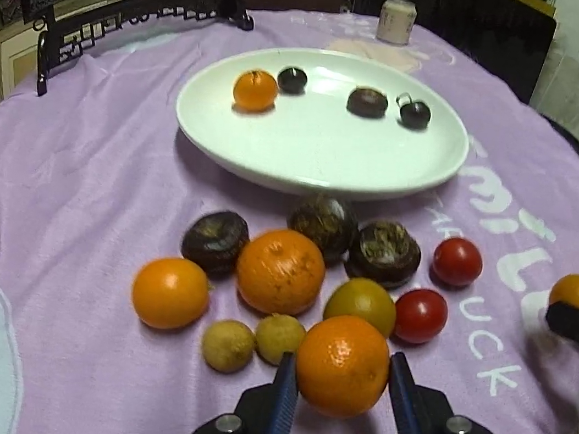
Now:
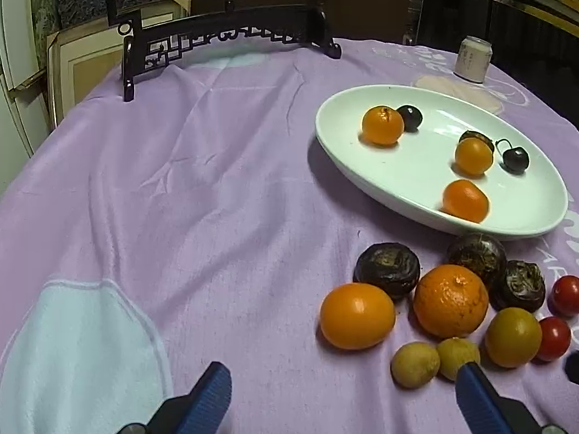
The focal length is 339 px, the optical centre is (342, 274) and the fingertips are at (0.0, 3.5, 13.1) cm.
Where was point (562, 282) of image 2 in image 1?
[445, 246]
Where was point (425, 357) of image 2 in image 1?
[228, 337]
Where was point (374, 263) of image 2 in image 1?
[197, 234]
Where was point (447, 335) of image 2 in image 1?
[270, 311]
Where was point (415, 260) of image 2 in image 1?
[243, 228]
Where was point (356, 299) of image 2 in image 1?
[169, 274]
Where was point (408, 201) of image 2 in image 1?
[251, 166]
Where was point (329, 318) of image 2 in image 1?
[139, 295]
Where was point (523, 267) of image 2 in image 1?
[382, 229]
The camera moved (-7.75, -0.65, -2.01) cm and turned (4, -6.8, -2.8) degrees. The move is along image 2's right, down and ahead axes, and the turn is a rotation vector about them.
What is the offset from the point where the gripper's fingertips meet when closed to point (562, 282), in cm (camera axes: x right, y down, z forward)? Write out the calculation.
Same point in image 1: (445, 246)
Lens distortion: too large to triangulate
Estimated depth: about 21.4 cm
Right of the camera: about 16.4 cm
Down from the camera: about 0.6 cm
Offset = (right, down, depth) - fingertips = (16.4, 0.6, 21.4) - (0.0, 3.5, 13.1) = (16.4, -2.9, 8.3) cm
If I closed now, would that point be between the fingertips? no
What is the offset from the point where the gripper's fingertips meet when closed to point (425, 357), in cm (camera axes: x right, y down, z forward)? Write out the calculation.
Same point in image 1: (228, 337)
Lens distortion: small
Without the rotation = (228, 337) rotated by (-4, 6.8, 2.8) degrees = (267, 355)
Disparity in x = 267 - 425 = -158 px
Pixels from centre = 267 - 342 = -75 px
Depth = (focal length * move right - pixels from centre * move ahead) / disparity = (339 * (-7.75) - (-75) * (-2.01)) / (-158) = (-2627.25 - 150.75) / (-158) = -2778 / (-158) = 17.6 cm
Right of the camera: about 4.5 cm
Down from the camera: about 4.5 cm
Offset = (right, down, depth) - fingertips = (4.5, 4.5, 17.6) - (0.0, 3.5, 13.1) = (4.5, 1.0, 4.5) cm
If I closed now, would that point be between the fingertips? no
